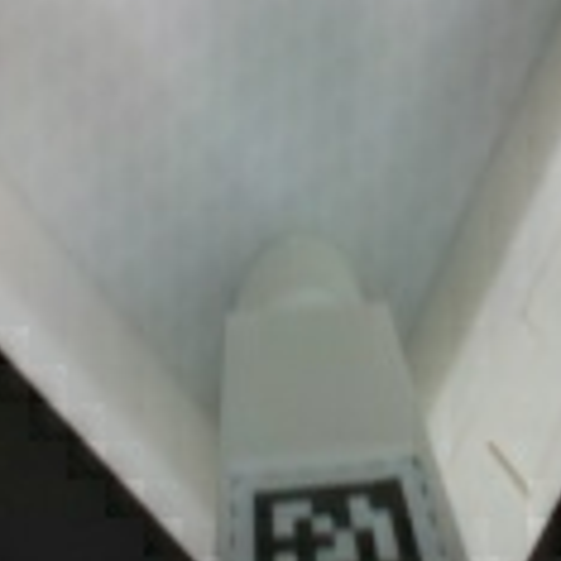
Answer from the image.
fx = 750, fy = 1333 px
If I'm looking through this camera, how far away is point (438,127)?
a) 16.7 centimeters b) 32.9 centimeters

a) 16.7 centimeters

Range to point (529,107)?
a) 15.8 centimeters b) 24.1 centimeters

a) 15.8 centimeters

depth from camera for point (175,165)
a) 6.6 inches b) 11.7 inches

a) 6.6 inches

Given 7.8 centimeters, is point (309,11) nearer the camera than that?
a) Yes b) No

b) No

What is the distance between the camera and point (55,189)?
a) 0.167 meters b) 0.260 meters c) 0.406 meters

a) 0.167 meters

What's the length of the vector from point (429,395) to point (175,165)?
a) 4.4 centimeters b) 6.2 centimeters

b) 6.2 centimeters

